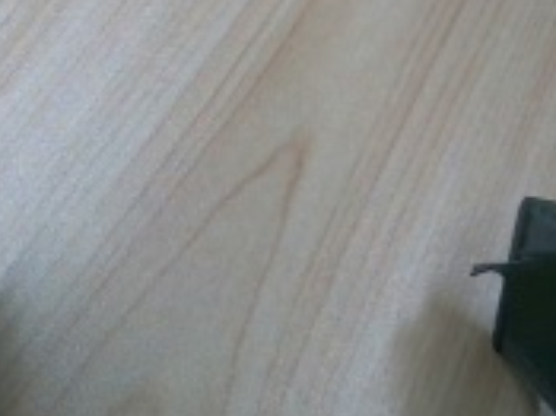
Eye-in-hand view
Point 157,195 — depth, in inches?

4.4 inches

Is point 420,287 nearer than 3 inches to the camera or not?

No

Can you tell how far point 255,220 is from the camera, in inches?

4.4 inches

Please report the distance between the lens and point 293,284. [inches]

4.2 inches

